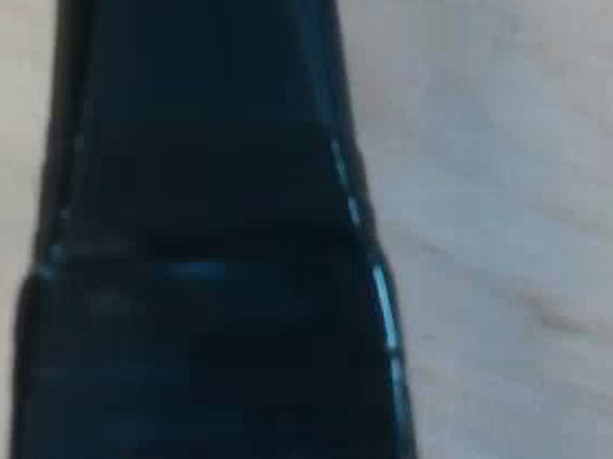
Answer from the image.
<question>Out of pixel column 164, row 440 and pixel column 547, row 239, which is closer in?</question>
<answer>pixel column 164, row 440</answer>
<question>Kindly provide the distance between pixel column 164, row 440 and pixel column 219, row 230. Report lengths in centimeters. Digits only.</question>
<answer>1.5</answer>
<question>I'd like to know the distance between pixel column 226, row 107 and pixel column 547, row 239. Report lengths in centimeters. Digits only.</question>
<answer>9.9</answer>
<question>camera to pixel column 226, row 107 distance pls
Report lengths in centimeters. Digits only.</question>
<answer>9.5</answer>
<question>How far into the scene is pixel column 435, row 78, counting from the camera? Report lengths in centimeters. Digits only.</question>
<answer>19.6</answer>
